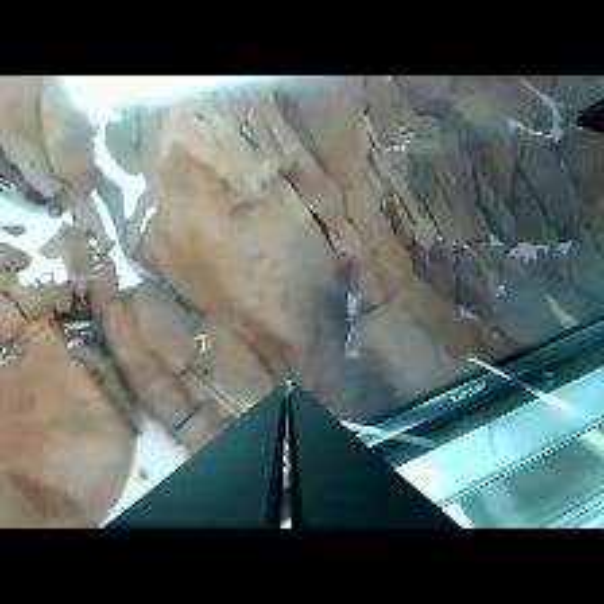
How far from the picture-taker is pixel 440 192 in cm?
38.8

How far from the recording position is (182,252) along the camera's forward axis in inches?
13.23

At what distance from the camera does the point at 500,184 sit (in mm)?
403

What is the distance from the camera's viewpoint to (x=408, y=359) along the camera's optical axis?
0.40 meters

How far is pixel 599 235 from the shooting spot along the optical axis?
0.44m

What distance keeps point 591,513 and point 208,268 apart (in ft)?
1.10

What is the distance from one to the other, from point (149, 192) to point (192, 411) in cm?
11.8

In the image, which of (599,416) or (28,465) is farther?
(599,416)

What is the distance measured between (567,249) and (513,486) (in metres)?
0.16

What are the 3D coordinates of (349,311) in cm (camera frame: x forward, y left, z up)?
(37.6, -4.0, 0.0)

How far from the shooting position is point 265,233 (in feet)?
1.15

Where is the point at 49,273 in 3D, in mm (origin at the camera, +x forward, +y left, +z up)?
(314, 112, 18)

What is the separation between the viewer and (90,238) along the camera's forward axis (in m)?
0.32

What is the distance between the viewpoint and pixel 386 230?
14.88 inches

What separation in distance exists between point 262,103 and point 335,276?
0.10 metres

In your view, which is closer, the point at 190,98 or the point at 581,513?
the point at 190,98

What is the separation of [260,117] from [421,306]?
0.15 m

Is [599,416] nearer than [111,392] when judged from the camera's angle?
No

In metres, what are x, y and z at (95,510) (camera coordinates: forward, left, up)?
(0.340, 0.097, -0.105)

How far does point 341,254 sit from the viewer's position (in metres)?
0.37

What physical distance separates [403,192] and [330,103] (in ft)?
0.22
